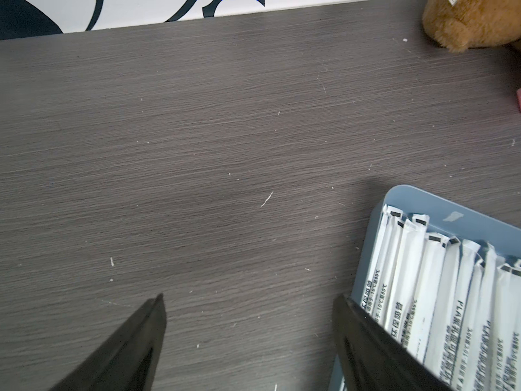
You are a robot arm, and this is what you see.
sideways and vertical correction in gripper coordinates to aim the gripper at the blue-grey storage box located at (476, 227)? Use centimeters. 24.3 cm right, 4.7 cm down.
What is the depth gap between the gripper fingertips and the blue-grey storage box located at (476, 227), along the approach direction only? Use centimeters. 12.3 cm.
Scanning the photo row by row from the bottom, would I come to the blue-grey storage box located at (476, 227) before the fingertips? No.
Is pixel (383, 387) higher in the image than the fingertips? No.
